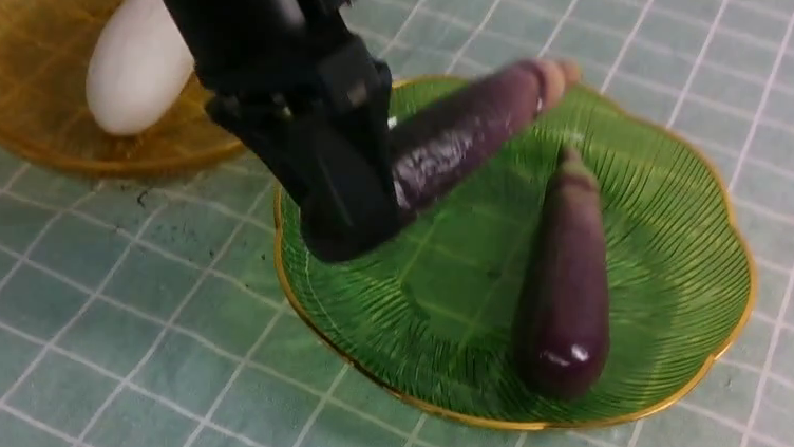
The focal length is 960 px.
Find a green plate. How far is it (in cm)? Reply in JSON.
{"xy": [409, 309], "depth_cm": 51.8}
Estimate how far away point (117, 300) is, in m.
0.518
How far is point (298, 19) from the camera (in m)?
0.357
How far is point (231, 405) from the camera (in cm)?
47.9
